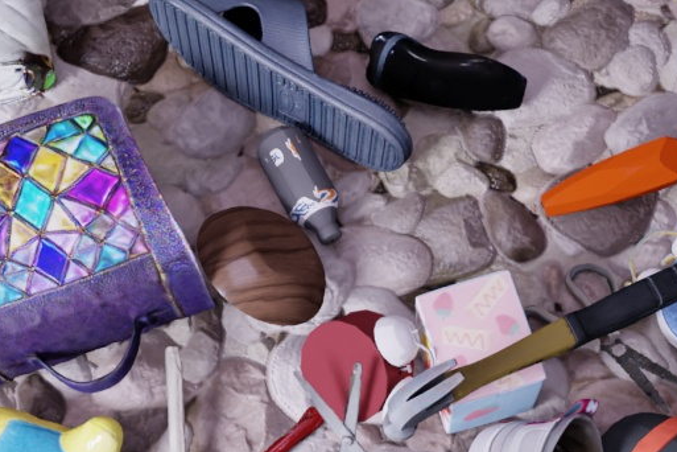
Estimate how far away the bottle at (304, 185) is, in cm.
103.6
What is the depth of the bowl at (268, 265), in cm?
98.9
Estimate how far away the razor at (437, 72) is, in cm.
106.2
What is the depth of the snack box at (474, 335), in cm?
96.3
